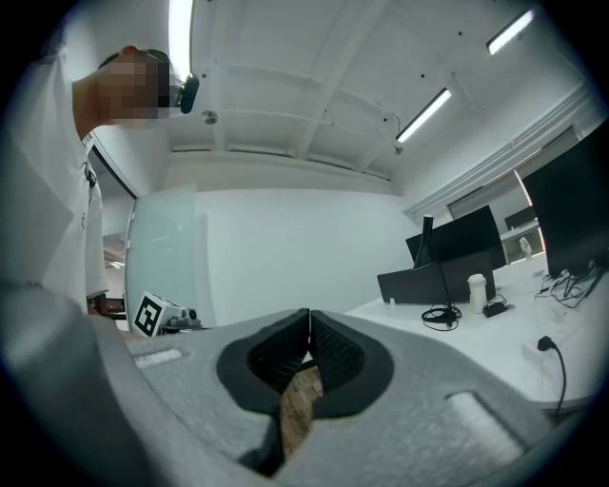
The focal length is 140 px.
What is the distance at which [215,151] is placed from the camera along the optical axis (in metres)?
2.111

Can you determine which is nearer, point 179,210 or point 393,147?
point 179,210

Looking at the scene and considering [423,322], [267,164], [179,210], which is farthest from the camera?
[267,164]

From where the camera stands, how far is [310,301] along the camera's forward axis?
1.778 meters

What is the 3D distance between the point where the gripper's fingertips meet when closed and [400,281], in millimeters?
1081

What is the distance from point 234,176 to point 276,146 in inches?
41.77

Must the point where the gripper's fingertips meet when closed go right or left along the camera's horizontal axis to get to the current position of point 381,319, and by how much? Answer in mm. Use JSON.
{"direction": "right", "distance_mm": 487}

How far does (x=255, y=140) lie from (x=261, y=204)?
57.83 inches

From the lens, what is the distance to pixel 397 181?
344.1 centimetres

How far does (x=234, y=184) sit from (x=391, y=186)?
12.915 ft

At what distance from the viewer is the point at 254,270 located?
165.6 cm

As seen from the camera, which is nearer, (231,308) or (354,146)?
(231,308)

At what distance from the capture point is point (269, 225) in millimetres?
1893

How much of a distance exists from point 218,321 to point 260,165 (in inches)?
100.20

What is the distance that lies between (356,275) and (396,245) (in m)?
1.248

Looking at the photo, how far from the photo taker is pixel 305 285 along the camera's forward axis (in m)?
1.816

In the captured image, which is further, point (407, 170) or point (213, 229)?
point (407, 170)

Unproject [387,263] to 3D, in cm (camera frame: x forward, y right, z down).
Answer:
(242.3, 148.3, 42.1)

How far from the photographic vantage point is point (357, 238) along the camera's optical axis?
2.341 meters

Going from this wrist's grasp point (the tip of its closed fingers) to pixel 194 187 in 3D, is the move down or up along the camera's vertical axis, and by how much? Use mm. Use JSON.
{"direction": "up", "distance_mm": 644}

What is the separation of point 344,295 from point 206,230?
206.3cm

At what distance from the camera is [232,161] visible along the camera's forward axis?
7.394 ft

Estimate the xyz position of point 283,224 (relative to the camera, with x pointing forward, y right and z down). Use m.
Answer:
(1.964, -0.328, -0.236)

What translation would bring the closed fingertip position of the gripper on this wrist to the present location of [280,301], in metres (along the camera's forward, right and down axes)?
(1.546, -0.315, 0.675)

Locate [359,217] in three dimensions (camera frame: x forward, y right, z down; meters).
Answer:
(2.500, 0.947, -0.429)

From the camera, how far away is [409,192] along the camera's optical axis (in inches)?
124.82

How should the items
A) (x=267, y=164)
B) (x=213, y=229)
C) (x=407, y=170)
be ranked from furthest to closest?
1. (x=407, y=170)
2. (x=267, y=164)
3. (x=213, y=229)
